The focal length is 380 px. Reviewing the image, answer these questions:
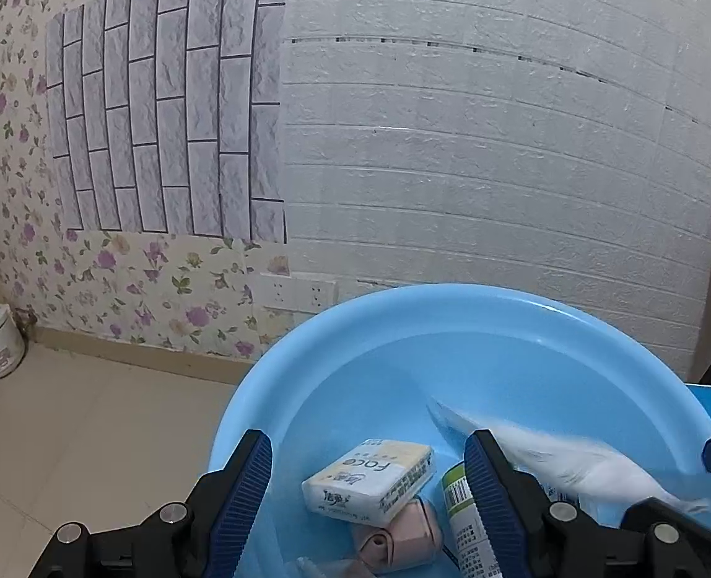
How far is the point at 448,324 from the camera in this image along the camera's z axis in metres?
0.239

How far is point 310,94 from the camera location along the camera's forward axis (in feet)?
1.989

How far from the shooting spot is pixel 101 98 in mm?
634

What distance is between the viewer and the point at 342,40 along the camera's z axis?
546mm

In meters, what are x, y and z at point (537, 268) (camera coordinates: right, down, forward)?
(0.363, -0.049, 0.704)

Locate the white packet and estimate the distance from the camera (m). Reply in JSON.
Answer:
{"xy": [573, 464], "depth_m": 0.136}

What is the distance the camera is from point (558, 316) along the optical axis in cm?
22.4

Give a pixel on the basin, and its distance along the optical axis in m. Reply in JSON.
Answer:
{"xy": [369, 328], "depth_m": 0.222}

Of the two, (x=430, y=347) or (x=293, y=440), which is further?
(x=430, y=347)

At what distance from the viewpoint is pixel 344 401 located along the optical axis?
0.210 metres

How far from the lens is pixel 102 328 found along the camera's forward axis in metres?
1.019

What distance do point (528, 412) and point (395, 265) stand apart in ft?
1.782

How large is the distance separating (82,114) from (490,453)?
1.001 meters

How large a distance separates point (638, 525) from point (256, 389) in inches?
6.13

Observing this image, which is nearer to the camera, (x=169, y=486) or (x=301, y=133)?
(x=301, y=133)

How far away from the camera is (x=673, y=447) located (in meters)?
0.145

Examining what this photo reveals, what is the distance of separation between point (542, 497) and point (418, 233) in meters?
0.666

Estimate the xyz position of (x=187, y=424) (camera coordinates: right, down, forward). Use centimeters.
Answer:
(-46.7, 35.8, 92.6)

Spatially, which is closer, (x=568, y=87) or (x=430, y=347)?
(x=430, y=347)
